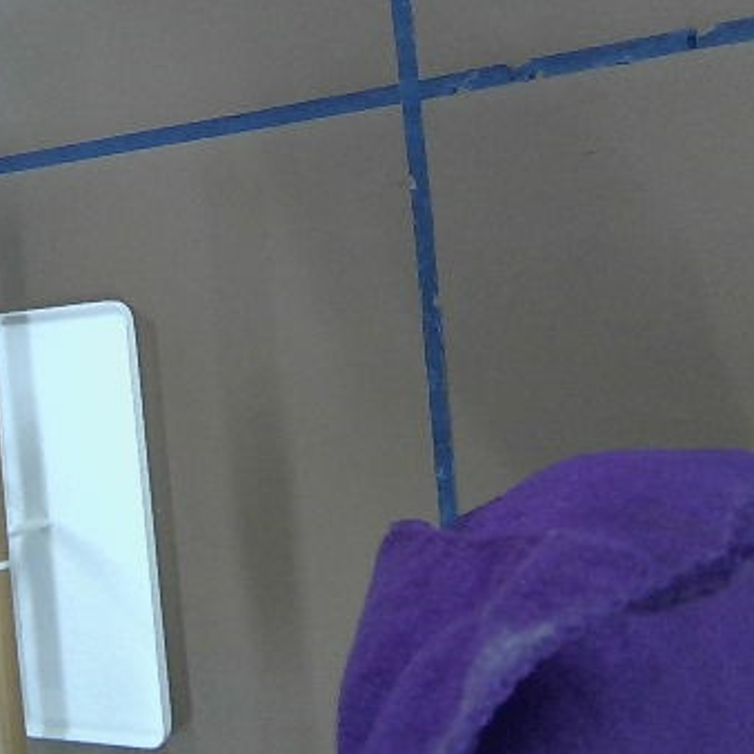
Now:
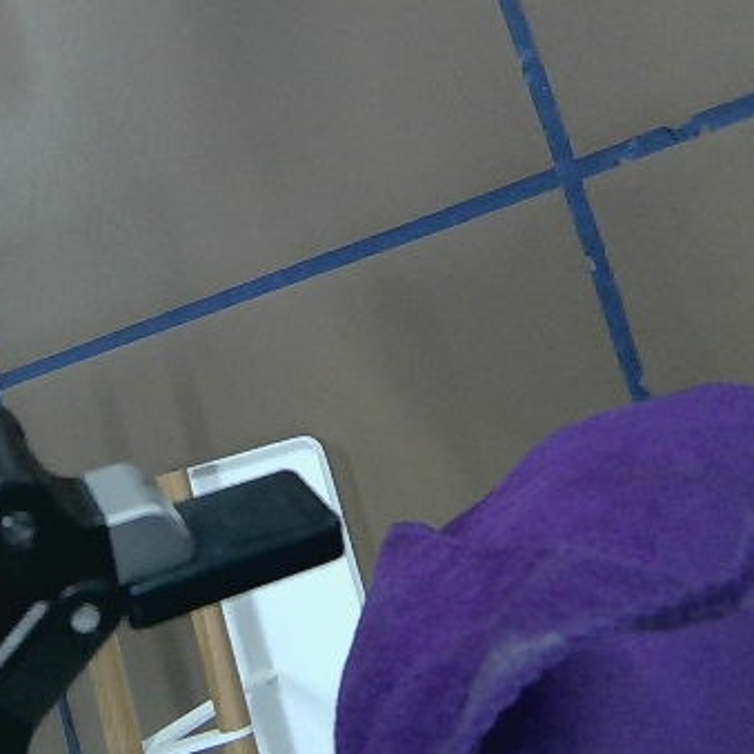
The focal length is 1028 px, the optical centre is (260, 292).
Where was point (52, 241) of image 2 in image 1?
out of view
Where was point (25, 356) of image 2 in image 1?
out of view
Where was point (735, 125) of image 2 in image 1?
[566, 75]
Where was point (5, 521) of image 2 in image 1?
moved
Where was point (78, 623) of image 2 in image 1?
moved
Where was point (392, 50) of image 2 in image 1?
out of view
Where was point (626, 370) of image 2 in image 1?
[422, 288]
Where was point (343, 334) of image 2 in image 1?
[171, 209]
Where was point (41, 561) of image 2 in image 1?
moved
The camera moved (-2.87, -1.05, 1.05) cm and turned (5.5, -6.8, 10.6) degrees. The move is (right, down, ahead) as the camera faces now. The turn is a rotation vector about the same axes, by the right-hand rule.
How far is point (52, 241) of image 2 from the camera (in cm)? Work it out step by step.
In image 1: out of view, so can't triangulate
Estimated depth ≈ 66.2 cm
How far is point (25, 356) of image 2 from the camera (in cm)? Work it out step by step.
In image 1: out of view, so can't triangulate
Estimated depth ≈ 67.6 cm
